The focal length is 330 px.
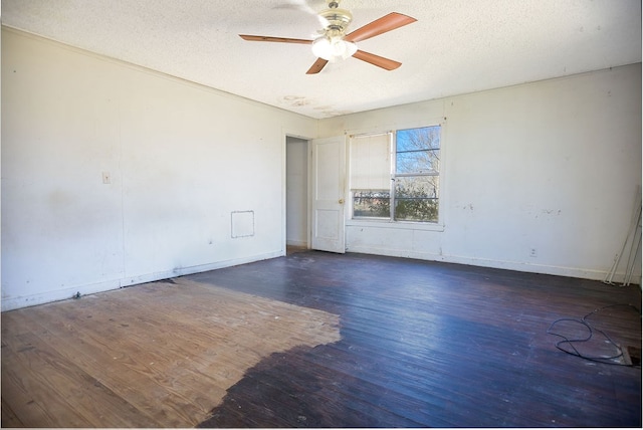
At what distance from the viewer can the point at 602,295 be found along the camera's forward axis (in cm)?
367

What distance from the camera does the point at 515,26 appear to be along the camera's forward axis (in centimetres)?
304

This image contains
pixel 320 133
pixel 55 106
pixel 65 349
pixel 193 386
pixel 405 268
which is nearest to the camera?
pixel 193 386

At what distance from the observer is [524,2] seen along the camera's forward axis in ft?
8.73

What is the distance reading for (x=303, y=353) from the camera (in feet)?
7.72

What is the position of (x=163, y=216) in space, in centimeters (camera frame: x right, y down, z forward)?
(-209, 2, 437)

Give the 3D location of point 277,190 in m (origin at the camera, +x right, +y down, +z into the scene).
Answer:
(-0.79, -0.45, 6.01)

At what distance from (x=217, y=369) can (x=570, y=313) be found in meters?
3.19

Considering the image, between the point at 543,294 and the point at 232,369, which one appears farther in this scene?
the point at 543,294

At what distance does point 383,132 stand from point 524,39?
289 centimetres

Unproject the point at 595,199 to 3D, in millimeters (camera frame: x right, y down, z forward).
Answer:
(3520, -200, 4258)

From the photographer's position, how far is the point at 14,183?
3.17 meters

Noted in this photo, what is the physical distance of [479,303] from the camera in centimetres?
341

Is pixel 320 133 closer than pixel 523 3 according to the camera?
No

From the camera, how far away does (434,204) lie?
5.61 meters

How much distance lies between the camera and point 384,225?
608 centimetres

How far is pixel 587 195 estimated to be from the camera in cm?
430

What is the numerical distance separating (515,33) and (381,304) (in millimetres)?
2936

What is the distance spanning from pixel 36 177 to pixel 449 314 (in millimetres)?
4253

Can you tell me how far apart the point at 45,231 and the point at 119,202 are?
75cm

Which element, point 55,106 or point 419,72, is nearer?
point 55,106

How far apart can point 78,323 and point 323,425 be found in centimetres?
248

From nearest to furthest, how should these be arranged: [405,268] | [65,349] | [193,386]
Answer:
[193,386] < [65,349] < [405,268]
